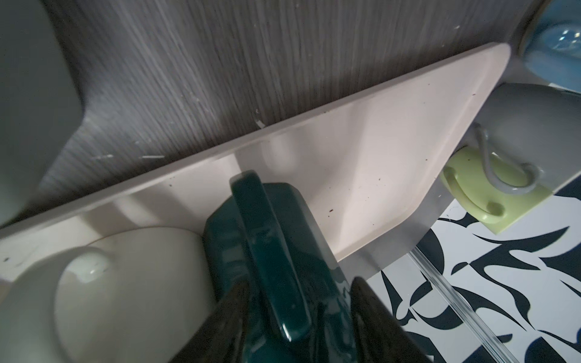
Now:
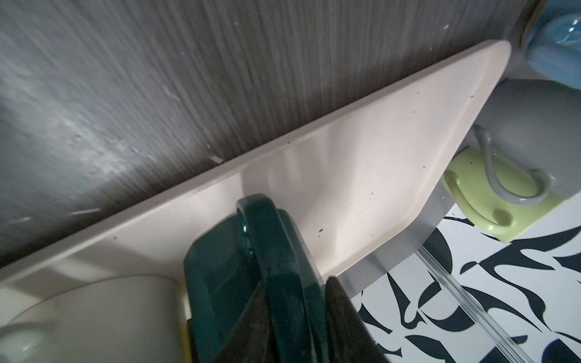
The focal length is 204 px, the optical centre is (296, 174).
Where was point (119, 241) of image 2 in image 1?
[172, 189]
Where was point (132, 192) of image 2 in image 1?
[191, 145]
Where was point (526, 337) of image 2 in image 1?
[510, 335]
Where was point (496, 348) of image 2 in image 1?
[482, 347]
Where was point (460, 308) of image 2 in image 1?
[450, 307]
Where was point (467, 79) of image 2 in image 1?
[471, 77]
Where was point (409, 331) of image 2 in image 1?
hidden
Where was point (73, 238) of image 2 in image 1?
[141, 179]
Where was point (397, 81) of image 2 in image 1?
[412, 72]
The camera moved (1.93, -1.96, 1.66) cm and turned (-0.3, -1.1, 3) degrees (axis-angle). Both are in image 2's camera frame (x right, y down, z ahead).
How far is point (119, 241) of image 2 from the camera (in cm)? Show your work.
In image 1: (172, 189)
Lens distortion: small
Without the rotation = (172, 189) rotated by (0.3, 1.1, -3) degrees = (178, 194)
Parallax in x = 178 - 119 = 59 px
Pixels from centre = 178 - 296 = -118 px
Depth = (focal length * move right - pixels from centre * move ahead) / parallax = (204 * 1.93 - (-118) * 1.66) / 59 = (393.72 - (-195.88)) / 59 = 589.6 / 59 = 10.0 cm
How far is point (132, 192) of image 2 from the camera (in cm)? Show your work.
In image 1: (191, 145)
Lens distortion: small
Without the rotation = (191, 145) rotated by (0.3, 1.1, -3) degrees = (194, 150)
Parallax in x = 194 - 132 = 62 px
Pixels from centre = 194 - 296 = -102 px
Depth = (focal length * move right - pixels from centre * move ahead) / parallax = (204 * 1.93 - (-102) * 1.66) / 62 = (393.72 - (-169.32)) / 62 = 563.04 / 62 = 9.1 cm
